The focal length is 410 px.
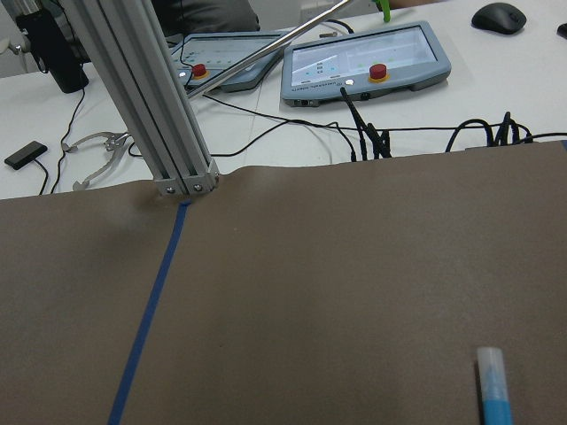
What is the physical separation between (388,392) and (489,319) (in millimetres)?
95

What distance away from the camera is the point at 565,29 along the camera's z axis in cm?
74.6

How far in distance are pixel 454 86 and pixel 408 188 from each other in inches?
15.41

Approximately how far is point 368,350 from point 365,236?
11.0cm

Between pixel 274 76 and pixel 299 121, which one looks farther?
pixel 274 76

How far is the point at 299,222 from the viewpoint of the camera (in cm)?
40.8

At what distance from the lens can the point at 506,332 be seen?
29.3 cm

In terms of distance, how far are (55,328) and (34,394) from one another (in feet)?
0.200

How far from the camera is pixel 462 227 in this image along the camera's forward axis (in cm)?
36.5

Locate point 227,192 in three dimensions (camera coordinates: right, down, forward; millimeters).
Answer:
(-63, -21, 459)

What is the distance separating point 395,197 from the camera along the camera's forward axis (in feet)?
1.332

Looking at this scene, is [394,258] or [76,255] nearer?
[394,258]

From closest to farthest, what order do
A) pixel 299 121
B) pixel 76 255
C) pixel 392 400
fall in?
pixel 392 400 → pixel 76 255 → pixel 299 121

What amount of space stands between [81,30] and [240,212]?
0.218 metres

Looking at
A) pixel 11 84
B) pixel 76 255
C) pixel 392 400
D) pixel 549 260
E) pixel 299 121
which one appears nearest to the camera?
pixel 392 400

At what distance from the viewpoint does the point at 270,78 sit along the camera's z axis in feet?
2.825

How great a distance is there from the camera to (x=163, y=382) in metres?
0.318

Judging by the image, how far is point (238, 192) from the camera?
0.456 m

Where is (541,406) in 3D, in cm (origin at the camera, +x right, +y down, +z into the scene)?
(16.2, 12.3, 25.6)

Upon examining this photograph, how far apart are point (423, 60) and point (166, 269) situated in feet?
1.926

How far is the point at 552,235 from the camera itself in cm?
34.2

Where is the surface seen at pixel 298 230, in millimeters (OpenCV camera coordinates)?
(14, 19, 401)

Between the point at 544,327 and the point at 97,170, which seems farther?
the point at 97,170
